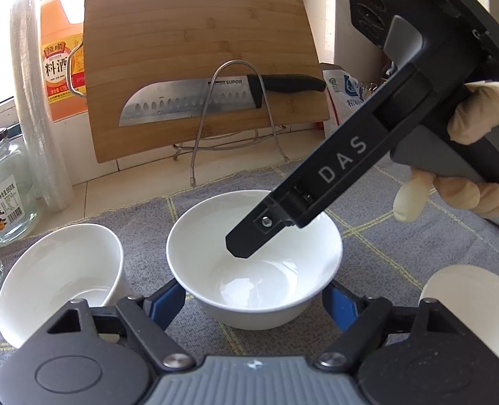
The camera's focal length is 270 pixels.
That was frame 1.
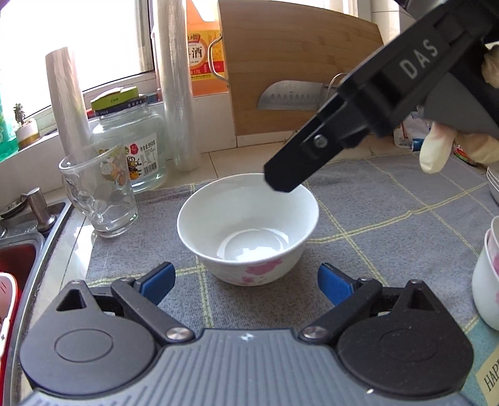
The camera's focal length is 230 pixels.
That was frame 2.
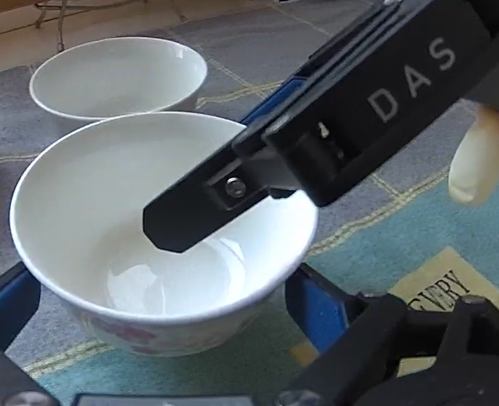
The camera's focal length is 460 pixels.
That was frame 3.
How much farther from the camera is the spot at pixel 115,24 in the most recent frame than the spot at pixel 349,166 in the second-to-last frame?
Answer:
12 centimeters
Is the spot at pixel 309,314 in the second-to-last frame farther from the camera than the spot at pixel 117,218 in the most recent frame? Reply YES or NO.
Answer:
NO
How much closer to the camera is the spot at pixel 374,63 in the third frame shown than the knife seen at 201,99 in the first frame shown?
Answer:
23 centimeters
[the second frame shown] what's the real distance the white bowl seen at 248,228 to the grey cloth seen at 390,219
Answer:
around 17 centimeters
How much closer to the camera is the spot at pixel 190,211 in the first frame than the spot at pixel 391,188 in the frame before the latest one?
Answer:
11 centimeters
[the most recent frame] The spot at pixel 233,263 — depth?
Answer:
around 18 centimeters
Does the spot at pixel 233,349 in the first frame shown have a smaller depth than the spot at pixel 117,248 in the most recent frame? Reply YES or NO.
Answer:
YES
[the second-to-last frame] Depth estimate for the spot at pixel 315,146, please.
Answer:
around 9 centimeters
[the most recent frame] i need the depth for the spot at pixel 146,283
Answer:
around 17 centimeters
